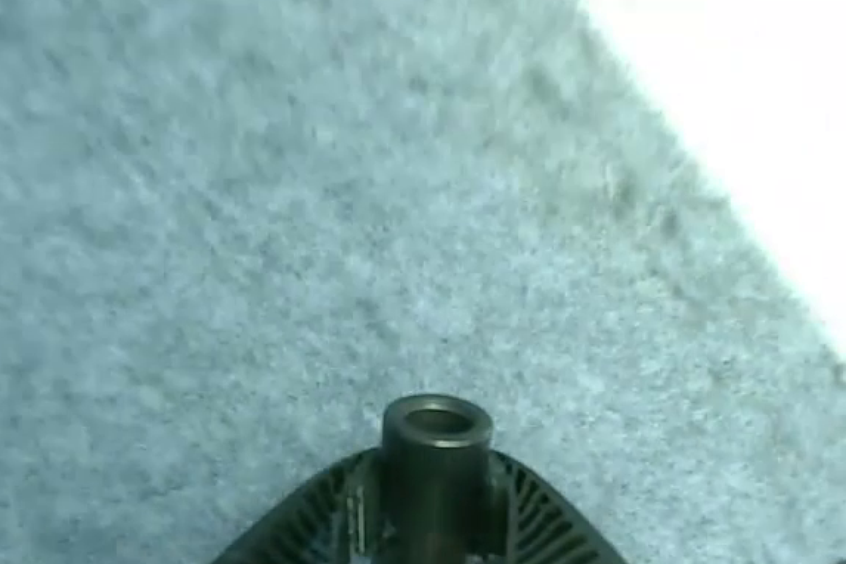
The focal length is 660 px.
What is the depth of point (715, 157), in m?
0.160
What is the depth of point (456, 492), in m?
0.115
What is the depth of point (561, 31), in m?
0.153
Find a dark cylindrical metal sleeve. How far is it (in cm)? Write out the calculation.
Position in the image: (436, 436)
Edges: (381, 501), (484, 511)
Size in pixels = √((484 - 381)² + (511 - 501)²) = 103 px
True size ≈ 1.8 cm
Distance = focal length · true size / size in pixels = 660 · 1.8 / 103 = 11.5 cm
